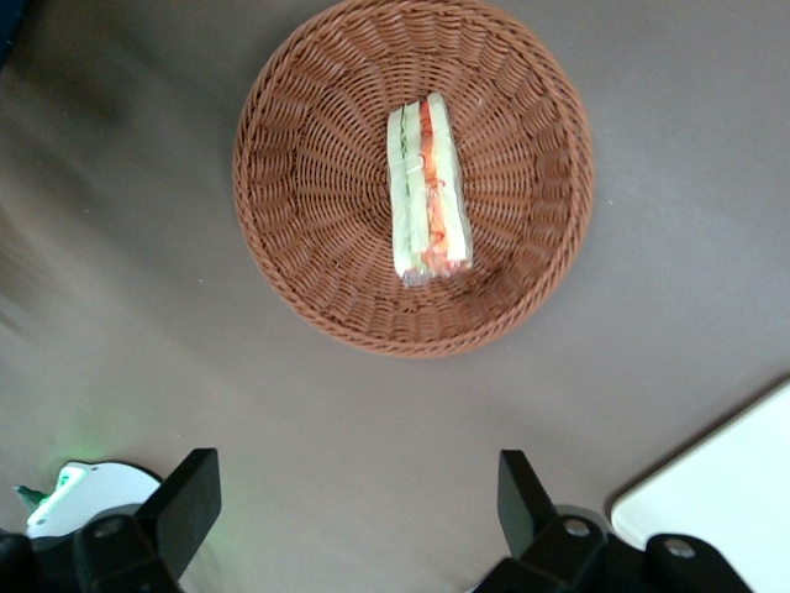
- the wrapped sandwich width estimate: 2.0 in
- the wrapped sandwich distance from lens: 13.1 in
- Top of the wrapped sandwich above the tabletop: 5.2 in
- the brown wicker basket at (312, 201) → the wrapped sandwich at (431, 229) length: 6.1 in
